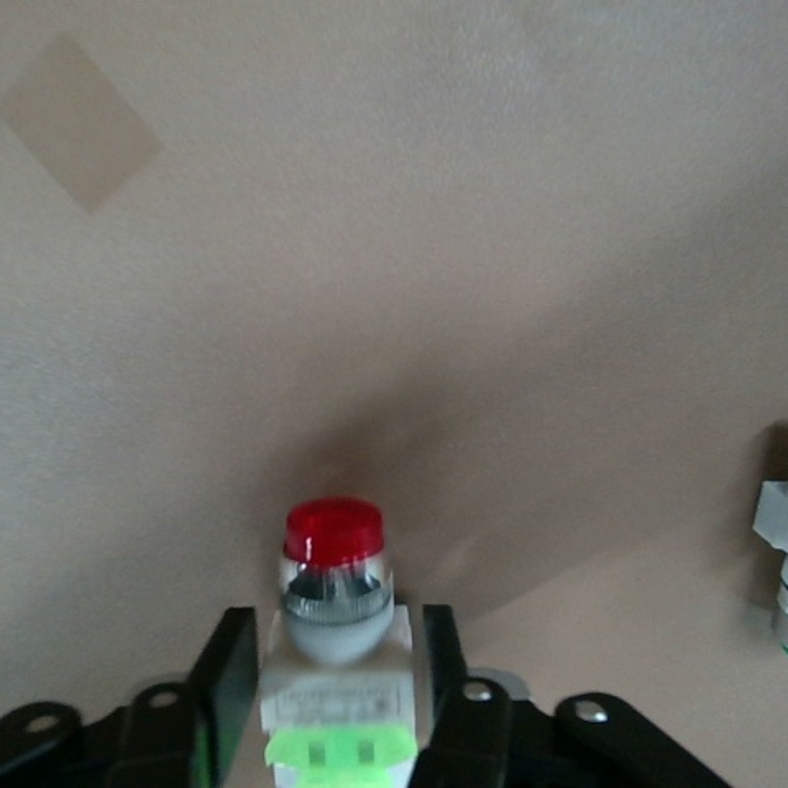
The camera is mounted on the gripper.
For a 0.93 cm opening, is the red cap narrow enough? Return JSON. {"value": false}
Need depth of the red cap from the camera. (Unit: cm) Return JSON. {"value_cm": 14.5}
